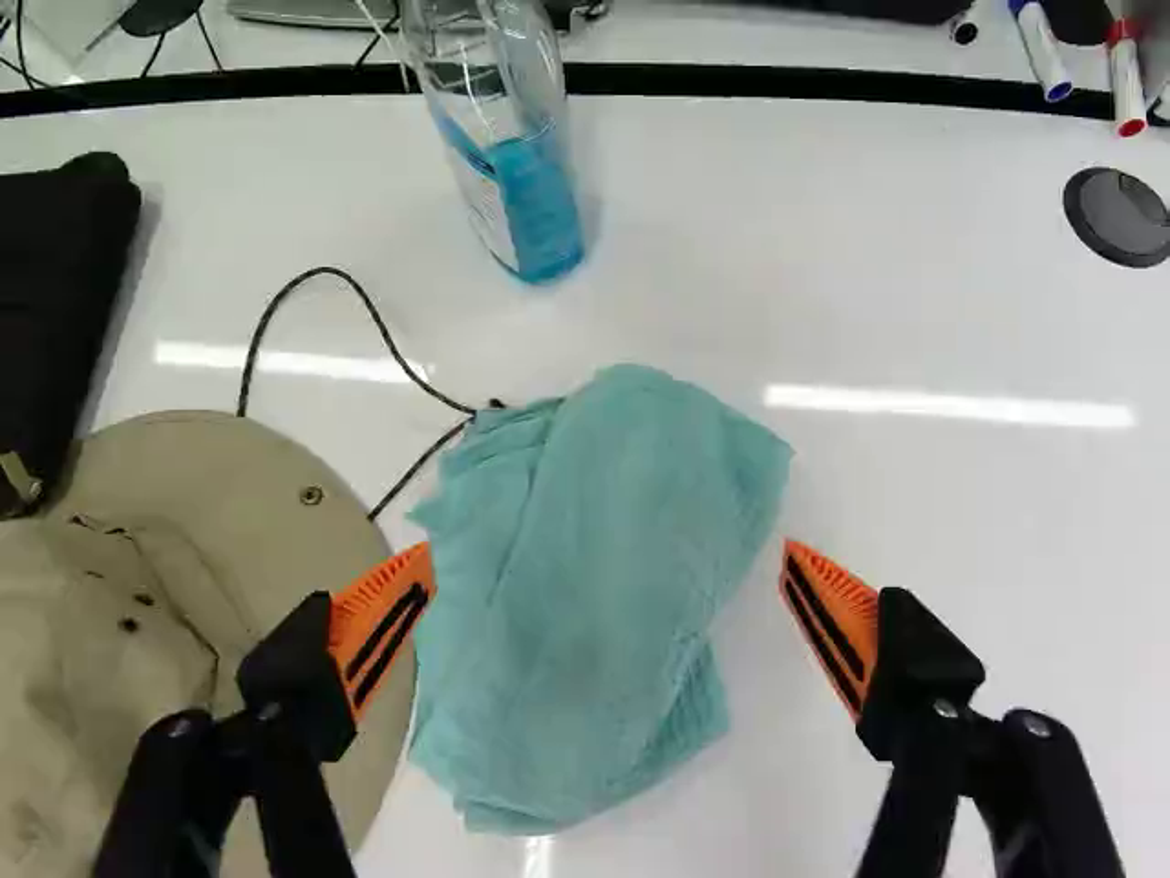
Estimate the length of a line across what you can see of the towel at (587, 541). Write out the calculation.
Actual size ≈ 26.1 cm
Opposite edges: (516, 832), (631, 365)
Size in pixels = sqrt((631 - 516)^2 + (832 - 365)^2) = 481 px
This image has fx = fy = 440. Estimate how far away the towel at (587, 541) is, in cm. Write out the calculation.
Distance from the camera = focal length * actual size / size in pixels = 440 * 26.1 / 481 = 23.9 cm
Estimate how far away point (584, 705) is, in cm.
22.0
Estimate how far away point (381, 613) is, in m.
0.140
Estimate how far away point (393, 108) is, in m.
0.344
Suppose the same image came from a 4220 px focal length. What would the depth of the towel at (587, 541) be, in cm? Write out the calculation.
Distance from the camera = focal length * actual size / size in pixels = 4220 * 26.1 / 481 = 229.0 cm
